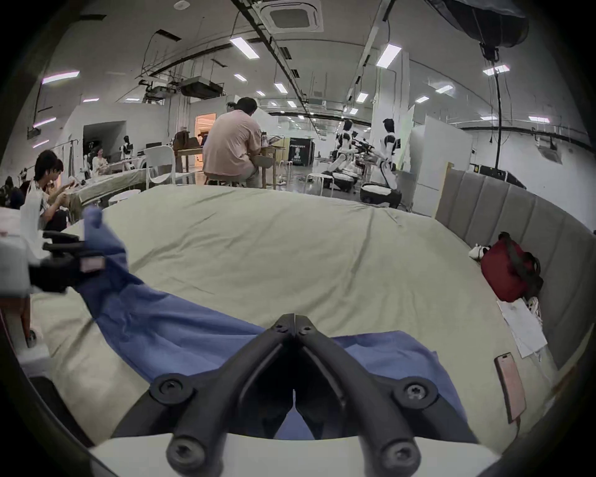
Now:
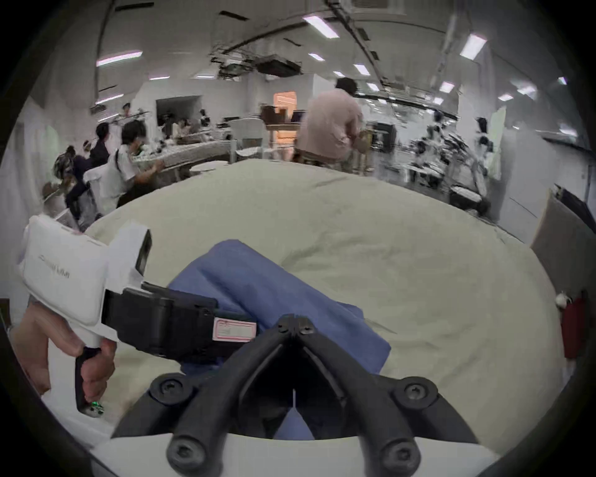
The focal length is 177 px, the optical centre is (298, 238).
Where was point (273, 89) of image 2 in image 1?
[195, 111]
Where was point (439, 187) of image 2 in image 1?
[352, 189]
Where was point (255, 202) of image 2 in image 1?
[147, 220]
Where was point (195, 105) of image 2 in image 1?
[120, 131]
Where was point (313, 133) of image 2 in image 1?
[214, 153]
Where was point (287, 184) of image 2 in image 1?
[178, 203]
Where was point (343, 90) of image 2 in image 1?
[241, 110]
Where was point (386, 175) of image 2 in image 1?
[301, 186]
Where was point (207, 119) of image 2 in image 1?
[129, 146]
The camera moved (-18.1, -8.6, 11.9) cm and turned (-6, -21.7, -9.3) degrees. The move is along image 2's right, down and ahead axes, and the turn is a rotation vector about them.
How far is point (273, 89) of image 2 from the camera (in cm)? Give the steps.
Match in image 1: (195, 111)
Lens distortion: too large to triangulate
Estimated depth ≈ 559.7 cm
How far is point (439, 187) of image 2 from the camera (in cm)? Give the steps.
Match in image 1: (352, 189)
Lens distortion: too large to triangulate
Estimated depth ≈ 260.4 cm
